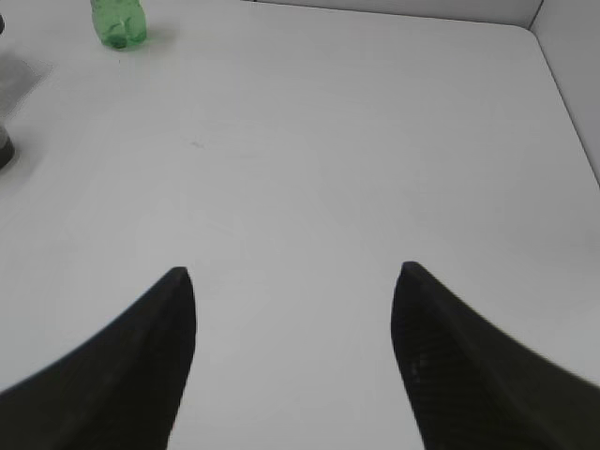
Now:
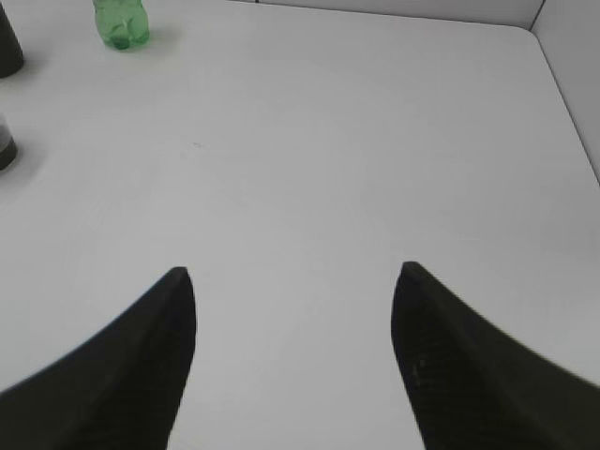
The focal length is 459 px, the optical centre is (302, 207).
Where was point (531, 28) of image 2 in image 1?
[529, 27]
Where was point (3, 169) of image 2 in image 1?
[1, 168]
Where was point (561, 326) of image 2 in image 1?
[559, 327]
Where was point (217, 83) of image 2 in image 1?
[215, 83]
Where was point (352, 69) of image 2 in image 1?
[351, 69]
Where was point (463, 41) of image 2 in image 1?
[462, 41]
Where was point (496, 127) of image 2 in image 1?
[495, 126]
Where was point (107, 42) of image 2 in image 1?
[104, 42]
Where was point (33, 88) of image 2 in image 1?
[30, 88]
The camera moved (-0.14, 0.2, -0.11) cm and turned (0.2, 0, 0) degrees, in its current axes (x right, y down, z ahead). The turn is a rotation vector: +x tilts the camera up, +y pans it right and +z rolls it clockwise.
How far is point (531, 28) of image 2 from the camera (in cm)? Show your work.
Same point in image 1: (529, 27)
Lens distortion: small
Corrected for the turn = (529, 27) rotated by (-0.2, 0, 0) degrees = (529, 29)
Shift in x = 529 − 531 = -2 px, too small to triangulate
Depth by eye ≈ 64.8 cm
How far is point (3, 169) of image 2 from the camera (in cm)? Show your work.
Same point in image 1: (1, 168)
Lens distortion: small
Corrected for the turn = (1, 168) rotated by (-0.2, 0, 0) degrees = (1, 170)
Shift in x = 1 − 3 = -2 px, too small to triangulate
Depth by eye ≈ 44.0 cm
